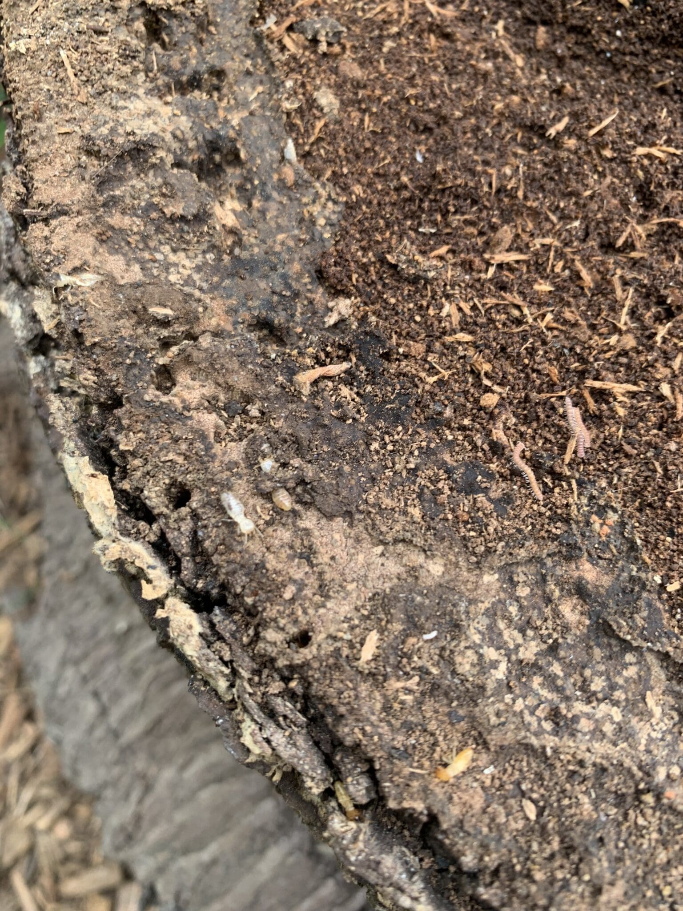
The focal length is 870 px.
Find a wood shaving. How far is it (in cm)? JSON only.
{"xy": [319, 373], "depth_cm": 27.8}
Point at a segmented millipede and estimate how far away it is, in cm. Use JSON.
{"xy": [576, 427], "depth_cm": 28.0}
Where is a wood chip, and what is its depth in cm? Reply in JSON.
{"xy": [91, 881], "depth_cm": 46.6}
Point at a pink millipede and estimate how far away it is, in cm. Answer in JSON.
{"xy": [526, 472], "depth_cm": 27.6}
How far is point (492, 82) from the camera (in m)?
0.307
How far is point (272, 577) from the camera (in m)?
0.261
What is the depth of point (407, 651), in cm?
25.9
